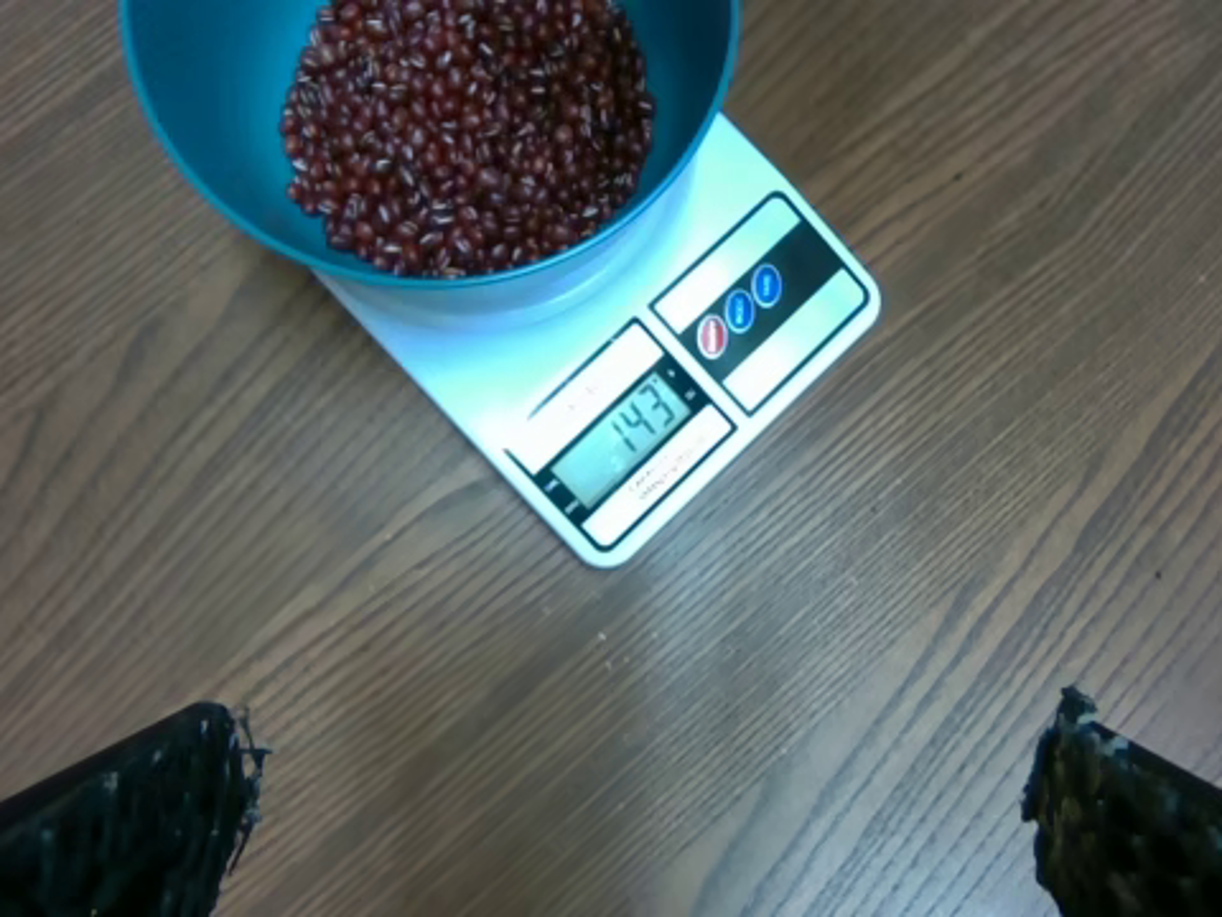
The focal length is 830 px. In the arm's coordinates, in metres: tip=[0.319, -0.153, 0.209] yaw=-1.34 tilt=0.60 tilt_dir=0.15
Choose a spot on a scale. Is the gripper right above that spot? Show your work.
Scale: at (673, 383)
Going straight down, the gripper lands at: (613, 631)
Error right in the picture ≈ 0.020 m
Error up in the picture ≈ 0.090 m
Picture right, in the arm's axes = (cos(yaw), sin(yaw)) = (cos(-1.34), sin(-1.34)) = (0.229, -0.973)
Picture up, in the arm's axes = (-sin(yaw), cos(yaw)) = (0.973, 0.229)
Move = error right · picture right + error up · picture up = 0.020 · (0.229, -0.973) + 0.090 · (0.973, 0.229) = (0.092, 0.001) m
Target = tip + move = (0.319, -0.153) + (0.092, 0.001) = (0.411, -0.152) m
Length of the move = √(0.092² + 0.001²) = 0.092 m
Lined up (within 0.02 m)? 0.092 ≥ 0.02, so no
